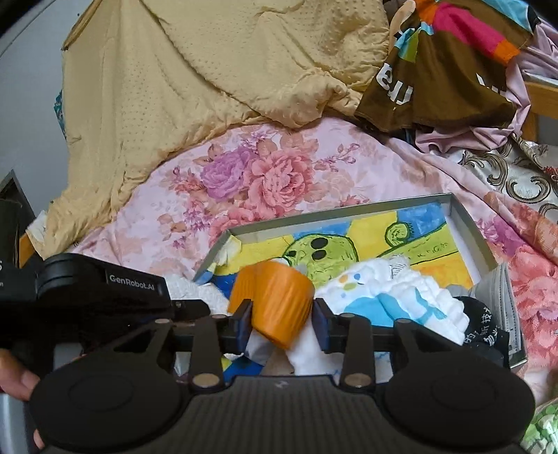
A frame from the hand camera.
z offset the point at (x=132, y=57) from the point at (x=377, y=195) (centimeters):
17.9
viewer distance to the point at (x=233, y=196) (centimeters):
49.1
camera distance the point at (x=336, y=257) minus the point at (x=461, y=325) (centimeters):
19.4
the point at (x=404, y=117) depth (centimeters):
41.9
depth of the point at (x=401, y=432) (centimeters):
3.7
